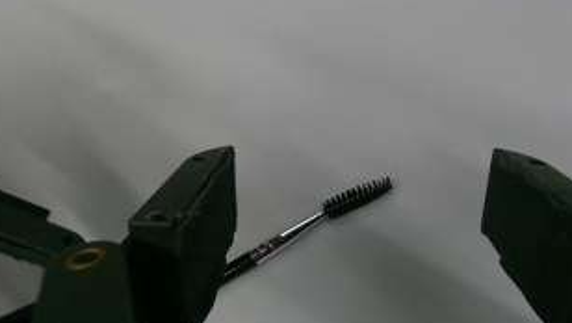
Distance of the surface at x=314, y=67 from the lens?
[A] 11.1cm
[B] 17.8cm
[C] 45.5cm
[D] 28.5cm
B
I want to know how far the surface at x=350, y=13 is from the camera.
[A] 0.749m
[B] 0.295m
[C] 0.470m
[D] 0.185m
D
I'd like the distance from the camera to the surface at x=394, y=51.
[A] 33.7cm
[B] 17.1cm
B
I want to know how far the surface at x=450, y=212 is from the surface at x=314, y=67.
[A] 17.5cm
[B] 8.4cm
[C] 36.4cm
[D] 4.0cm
B
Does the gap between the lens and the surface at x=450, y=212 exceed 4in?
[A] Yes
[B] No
A
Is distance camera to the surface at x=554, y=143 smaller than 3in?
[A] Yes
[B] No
B
